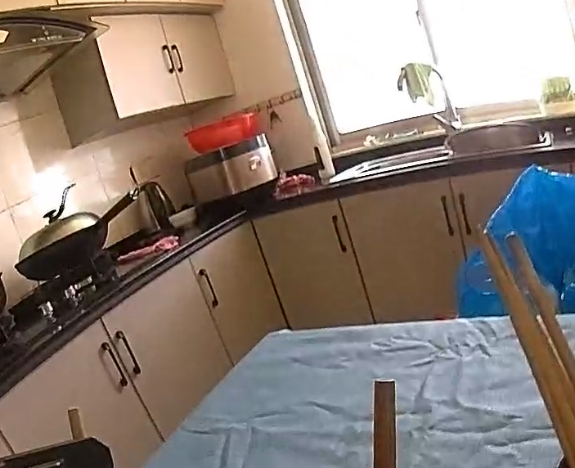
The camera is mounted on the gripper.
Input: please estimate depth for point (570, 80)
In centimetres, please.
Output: Somewhere near 171.8 cm.
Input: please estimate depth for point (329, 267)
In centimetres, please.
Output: Somewhere near 175.8 cm.
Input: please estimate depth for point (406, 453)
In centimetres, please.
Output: Somewhere near 39.3 cm.
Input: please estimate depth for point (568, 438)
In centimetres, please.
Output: Somewhere near 20.3 cm.
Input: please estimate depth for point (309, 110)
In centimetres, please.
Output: Somewhere near 219.5 cm.
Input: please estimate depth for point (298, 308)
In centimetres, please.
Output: Somewhere near 188.0 cm.
